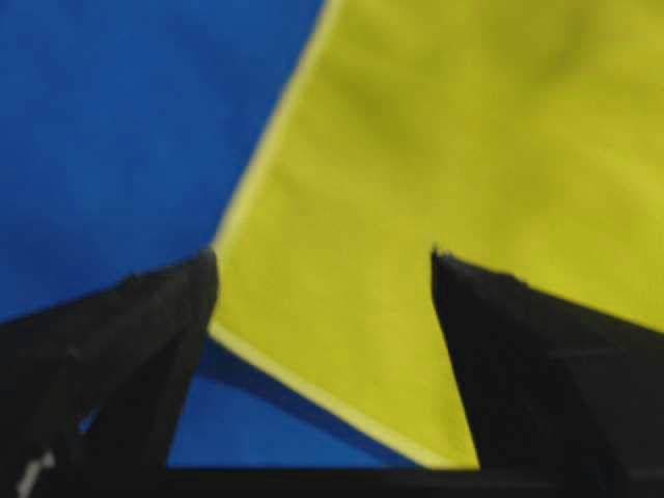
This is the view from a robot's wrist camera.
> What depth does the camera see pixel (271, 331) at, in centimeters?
21.8 cm
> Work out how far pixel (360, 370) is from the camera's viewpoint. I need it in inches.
8.4 in
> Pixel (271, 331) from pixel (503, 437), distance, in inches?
4.5 in
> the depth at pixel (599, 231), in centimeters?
23.4 cm
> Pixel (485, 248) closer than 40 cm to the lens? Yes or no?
Yes
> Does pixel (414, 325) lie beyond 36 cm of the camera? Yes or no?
No
